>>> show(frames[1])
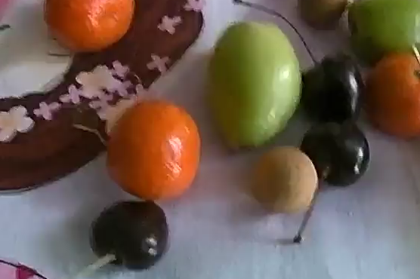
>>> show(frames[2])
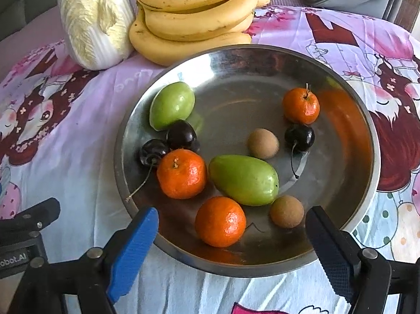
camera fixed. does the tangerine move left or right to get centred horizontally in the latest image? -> Left.
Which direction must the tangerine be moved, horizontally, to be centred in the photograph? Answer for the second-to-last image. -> Left.
